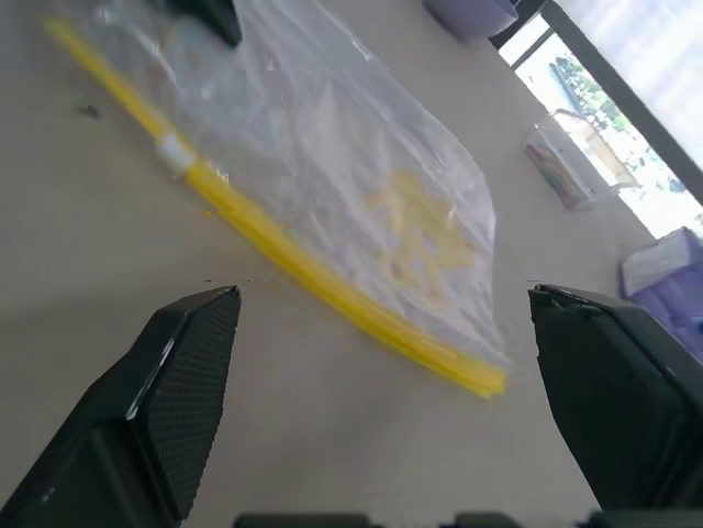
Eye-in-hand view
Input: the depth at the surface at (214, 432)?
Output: 3.3 inches
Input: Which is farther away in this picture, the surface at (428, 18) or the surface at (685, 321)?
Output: The surface at (428, 18)
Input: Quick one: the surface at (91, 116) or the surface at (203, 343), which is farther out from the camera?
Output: The surface at (91, 116)
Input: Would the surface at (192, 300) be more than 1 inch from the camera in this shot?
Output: Yes
